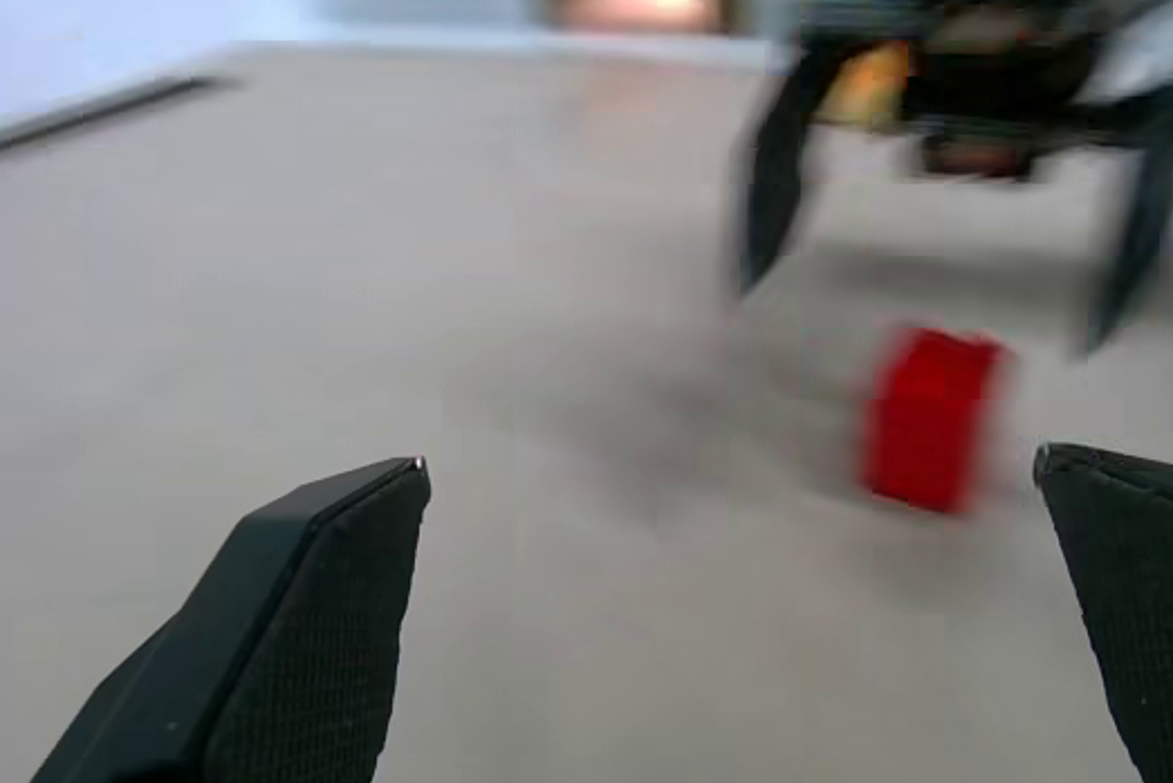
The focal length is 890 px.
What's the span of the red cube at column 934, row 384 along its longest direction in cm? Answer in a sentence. The span of the red cube at column 934, row 384 along its longest direction is 4.5 cm.
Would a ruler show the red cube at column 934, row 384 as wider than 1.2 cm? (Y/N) Y
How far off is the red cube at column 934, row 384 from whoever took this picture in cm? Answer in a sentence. The red cube at column 934, row 384 sits 22.1 cm from the camera.
